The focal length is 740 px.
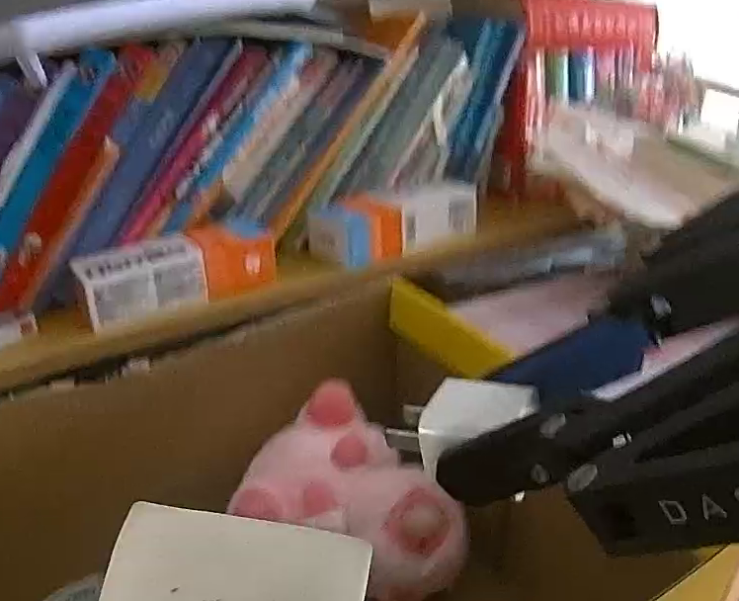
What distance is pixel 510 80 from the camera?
68.8 centimetres

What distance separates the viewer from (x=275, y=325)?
1.099 ft

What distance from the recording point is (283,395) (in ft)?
1.131

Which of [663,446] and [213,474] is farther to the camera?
[213,474]

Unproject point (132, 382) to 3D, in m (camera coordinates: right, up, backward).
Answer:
(-0.101, -0.034, -0.304)

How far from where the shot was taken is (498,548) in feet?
1.086

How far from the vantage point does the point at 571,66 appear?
0.783 metres

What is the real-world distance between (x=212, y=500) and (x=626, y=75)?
0.664 metres

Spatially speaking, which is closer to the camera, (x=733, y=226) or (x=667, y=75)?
(x=733, y=226)

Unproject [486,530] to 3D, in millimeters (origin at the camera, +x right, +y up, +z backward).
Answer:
(57, -105, -333)

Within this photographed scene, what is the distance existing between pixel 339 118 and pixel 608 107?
0.325 m

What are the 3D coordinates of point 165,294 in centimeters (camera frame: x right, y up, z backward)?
(-14.4, 0.7, -51.3)

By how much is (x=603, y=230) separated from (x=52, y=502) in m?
0.578

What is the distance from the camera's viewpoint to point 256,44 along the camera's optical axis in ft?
1.795

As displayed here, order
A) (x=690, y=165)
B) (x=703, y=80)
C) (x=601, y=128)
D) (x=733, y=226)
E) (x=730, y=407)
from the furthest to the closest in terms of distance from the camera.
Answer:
(x=703, y=80)
(x=601, y=128)
(x=690, y=165)
(x=733, y=226)
(x=730, y=407)

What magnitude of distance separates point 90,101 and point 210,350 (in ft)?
0.897

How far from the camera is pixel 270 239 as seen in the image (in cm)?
54.9

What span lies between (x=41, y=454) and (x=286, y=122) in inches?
14.67

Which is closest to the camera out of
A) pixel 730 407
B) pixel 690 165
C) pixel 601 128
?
pixel 730 407

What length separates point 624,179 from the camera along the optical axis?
0.602 meters

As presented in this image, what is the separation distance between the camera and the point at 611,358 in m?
0.193

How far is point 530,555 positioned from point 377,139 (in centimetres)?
41.0

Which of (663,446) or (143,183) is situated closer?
(663,446)
